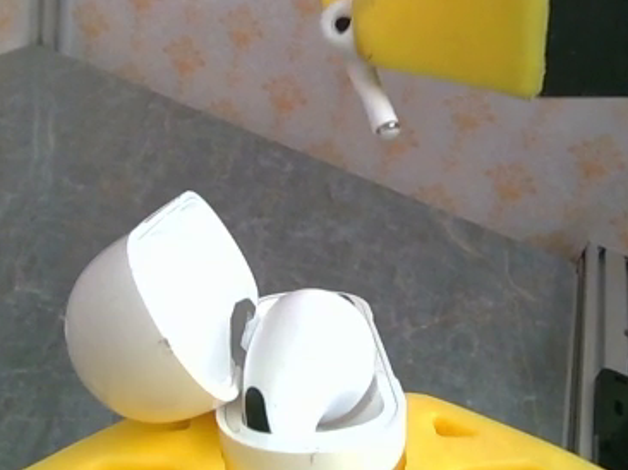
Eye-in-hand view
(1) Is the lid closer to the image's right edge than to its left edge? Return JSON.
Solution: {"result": "no"}
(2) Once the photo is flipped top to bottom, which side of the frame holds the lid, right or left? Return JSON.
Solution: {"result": "left"}
